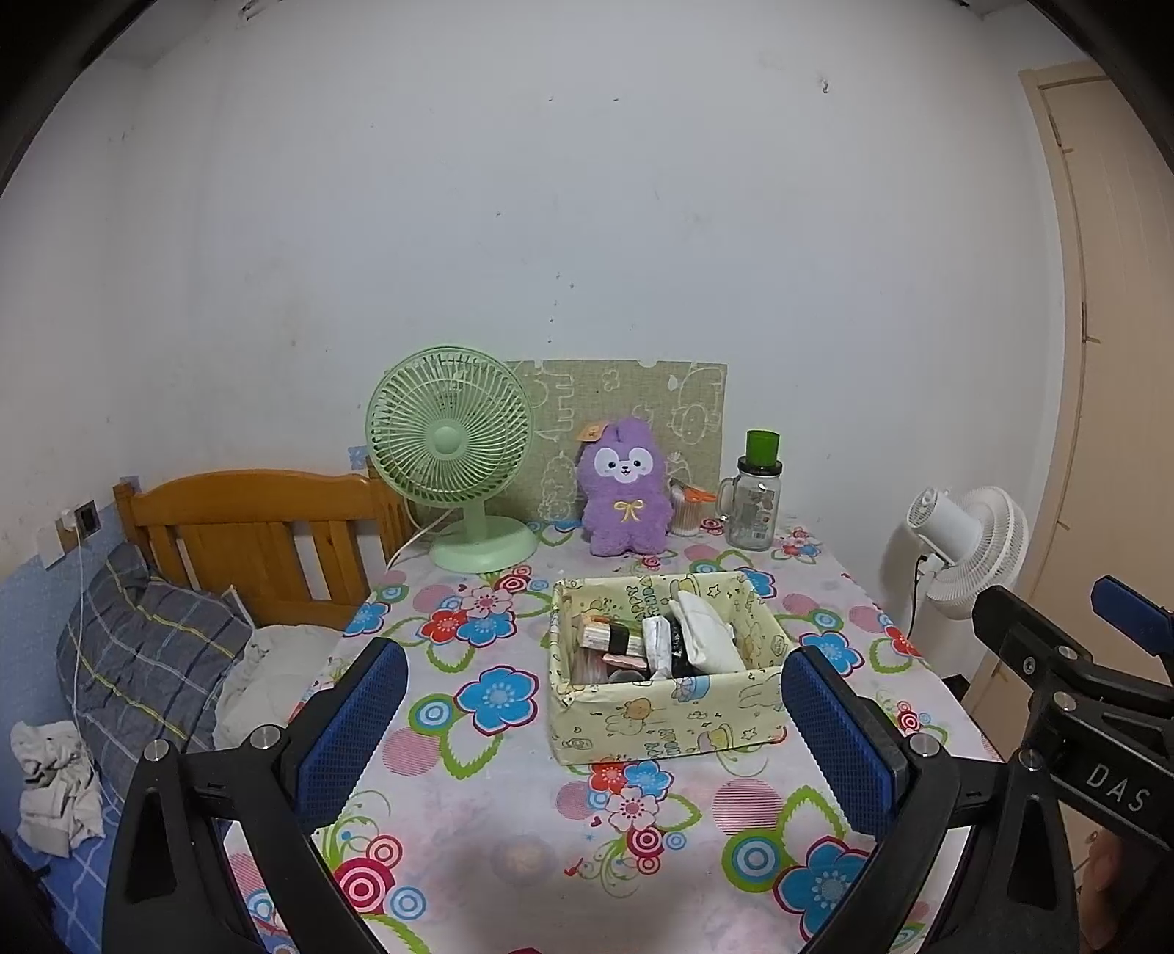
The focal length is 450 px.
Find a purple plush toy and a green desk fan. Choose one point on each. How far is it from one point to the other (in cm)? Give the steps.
Purple plush toy: at (621, 468), depth ≈ 68.7 cm
Green desk fan: at (450, 425), depth ≈ 51.5 cm
Offset in the image plane ≈ 21.8 cm
Depth offset = 68.7 - 51.5 = 17.2 cm
Total distance = √(offset in the image plane² + depth offset²) = √(21.8² + 17.2²) = 27.8 cm
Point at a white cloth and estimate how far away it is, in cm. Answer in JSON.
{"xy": [711, 650], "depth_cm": 35.9}
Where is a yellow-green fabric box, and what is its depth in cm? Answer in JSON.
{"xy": [731, 710], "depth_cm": 31.7}
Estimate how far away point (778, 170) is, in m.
0.576
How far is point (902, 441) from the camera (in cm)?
77.8
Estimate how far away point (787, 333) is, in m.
0.701
